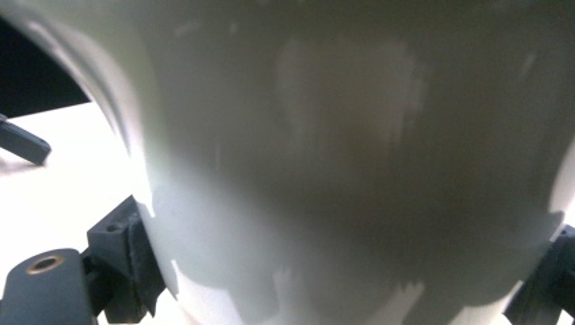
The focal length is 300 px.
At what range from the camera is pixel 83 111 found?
0.401 m

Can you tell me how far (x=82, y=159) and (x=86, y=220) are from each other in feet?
0.351

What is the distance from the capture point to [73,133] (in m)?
0.341

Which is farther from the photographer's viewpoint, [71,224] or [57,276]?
[71,224]

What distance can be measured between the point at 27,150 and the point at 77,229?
0.426ft

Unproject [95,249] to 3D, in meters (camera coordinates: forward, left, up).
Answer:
(0.066, 0.043, -0.020)

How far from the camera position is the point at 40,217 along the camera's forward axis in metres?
0.213

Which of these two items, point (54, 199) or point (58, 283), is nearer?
point (58, 283)

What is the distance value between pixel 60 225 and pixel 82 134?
169 millimetres

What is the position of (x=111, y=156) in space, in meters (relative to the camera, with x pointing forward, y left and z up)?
(0.292, 0.175, 0.006)

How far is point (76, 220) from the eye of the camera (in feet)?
0.690

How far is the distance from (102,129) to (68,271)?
347 millimetres

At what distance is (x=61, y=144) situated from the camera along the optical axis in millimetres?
316

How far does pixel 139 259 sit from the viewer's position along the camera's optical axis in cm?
6.7

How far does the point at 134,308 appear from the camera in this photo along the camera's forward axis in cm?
6.8

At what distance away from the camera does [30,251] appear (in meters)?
0.185

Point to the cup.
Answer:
[353,150]
